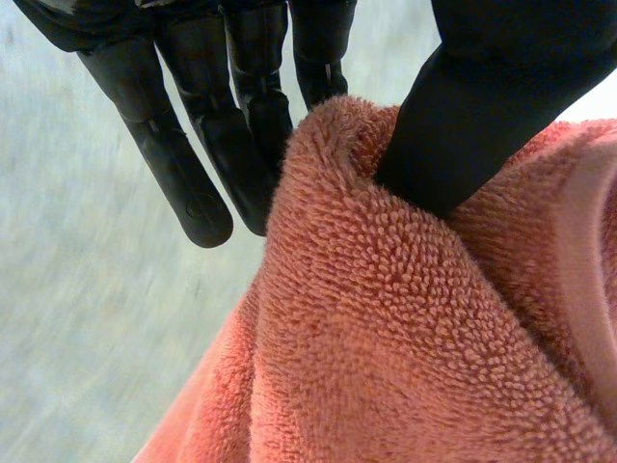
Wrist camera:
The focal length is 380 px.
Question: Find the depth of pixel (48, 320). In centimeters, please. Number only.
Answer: 48.0

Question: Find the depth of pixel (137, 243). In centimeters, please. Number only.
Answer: 51.8

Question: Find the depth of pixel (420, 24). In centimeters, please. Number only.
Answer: 68.9

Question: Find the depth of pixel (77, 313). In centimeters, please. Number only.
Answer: 49.2

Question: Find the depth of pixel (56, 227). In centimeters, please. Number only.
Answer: 48.2

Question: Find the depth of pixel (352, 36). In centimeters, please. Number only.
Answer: 63.7

